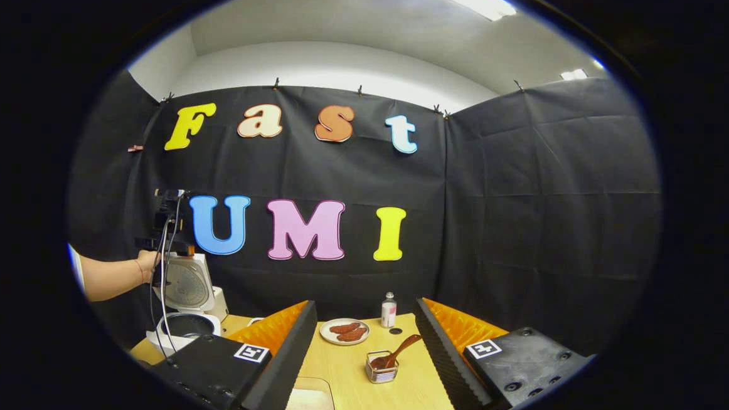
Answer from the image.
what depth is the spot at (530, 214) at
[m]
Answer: 0.672
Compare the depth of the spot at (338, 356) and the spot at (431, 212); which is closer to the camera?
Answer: spot at (338, 356)
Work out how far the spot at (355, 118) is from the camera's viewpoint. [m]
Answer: 1.025
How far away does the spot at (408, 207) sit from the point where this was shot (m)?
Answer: 1.053
